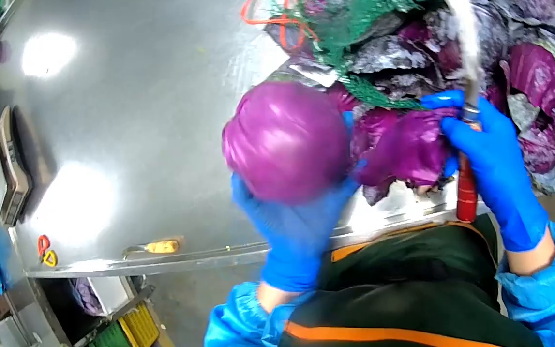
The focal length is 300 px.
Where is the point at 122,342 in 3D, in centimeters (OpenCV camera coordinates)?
(-112.6, 117.1, 164.6)

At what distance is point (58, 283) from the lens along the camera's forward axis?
135.7cm

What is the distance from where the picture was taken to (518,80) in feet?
0.91

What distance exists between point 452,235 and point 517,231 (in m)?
0.17

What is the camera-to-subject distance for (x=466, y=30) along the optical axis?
0.19 m

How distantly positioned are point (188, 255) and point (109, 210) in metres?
0.30

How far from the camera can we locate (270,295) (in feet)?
1.04

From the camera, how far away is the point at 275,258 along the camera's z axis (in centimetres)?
31.2

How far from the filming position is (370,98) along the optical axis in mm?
361

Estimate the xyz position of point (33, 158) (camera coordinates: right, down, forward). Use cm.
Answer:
(-93.8, -5.9, 85.2)

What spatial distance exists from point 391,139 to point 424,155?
0.182 ft

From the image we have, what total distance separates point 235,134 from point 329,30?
22.8 centimetres

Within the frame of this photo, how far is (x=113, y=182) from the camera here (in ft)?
2.23

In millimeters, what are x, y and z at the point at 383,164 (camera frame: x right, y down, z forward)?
(90, -8, 243)

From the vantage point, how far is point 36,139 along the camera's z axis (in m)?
0.81

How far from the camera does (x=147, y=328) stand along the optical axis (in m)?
1.89
